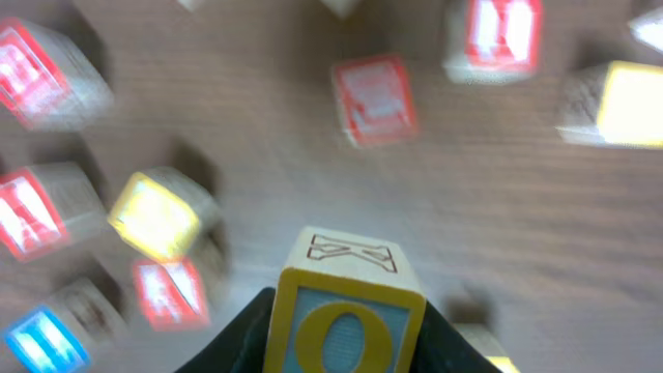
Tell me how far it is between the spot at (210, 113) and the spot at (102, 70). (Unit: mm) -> roughly 61 millimetres
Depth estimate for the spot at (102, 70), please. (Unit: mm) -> roughly 176 millimetres
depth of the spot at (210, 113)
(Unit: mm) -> roughly 179 millimetres
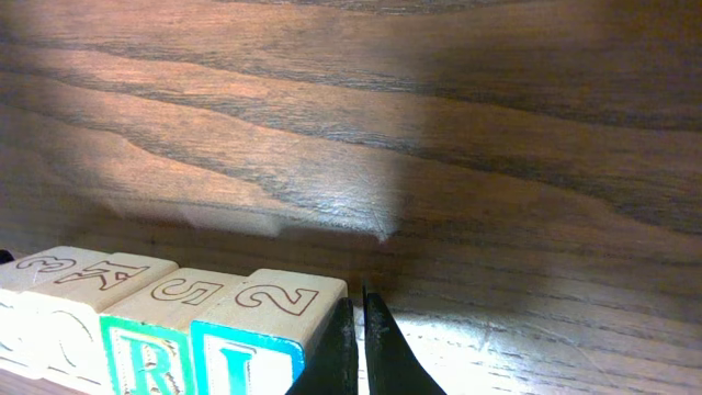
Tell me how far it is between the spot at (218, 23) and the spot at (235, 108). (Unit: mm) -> roughly 23 millimetres
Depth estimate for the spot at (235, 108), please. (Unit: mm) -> roughly 101 millimetres
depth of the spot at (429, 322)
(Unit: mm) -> roughly 97 millimetres
